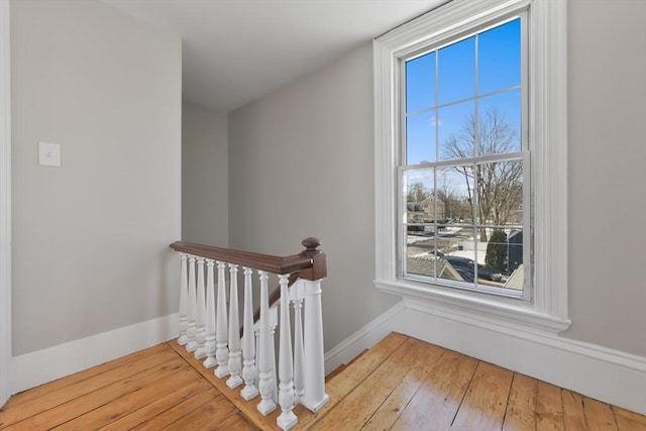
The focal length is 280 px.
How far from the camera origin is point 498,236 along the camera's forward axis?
1.67m

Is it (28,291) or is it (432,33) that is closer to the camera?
(28,291)

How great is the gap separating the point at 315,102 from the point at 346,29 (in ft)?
2.31

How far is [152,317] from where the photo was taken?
6.49 ft

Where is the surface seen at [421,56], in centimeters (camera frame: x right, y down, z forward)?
(72, -117, 203)

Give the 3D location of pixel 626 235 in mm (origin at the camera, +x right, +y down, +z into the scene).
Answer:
(1419, 94, 1292)

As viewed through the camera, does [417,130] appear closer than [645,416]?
No

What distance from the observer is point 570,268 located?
1.42m

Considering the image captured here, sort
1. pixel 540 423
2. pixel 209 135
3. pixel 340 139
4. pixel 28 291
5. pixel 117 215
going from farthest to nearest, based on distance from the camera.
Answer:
1. pixel 209 135
2. pixel 340 139
3. pixel 117 215
4. pixel 28 291
5. pixel 540 423

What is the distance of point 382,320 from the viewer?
6.96 feet

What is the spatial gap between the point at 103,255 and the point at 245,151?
6.58ft

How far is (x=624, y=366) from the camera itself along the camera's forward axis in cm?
130

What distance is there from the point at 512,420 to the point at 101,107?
2.81 m

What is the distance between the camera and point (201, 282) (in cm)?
176

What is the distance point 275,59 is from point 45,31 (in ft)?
4.82

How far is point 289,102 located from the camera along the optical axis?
2889mm

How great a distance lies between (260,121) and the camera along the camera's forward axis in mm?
3229

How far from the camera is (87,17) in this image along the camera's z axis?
5.61 feet

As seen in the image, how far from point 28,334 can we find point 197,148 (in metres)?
2.38

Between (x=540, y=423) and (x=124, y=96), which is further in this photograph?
(x=124, y=96)

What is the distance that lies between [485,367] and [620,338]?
63 centimetres

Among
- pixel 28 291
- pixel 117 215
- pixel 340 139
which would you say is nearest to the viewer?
pixel 28 291

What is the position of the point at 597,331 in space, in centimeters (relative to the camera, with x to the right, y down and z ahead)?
(136, 57, 137)
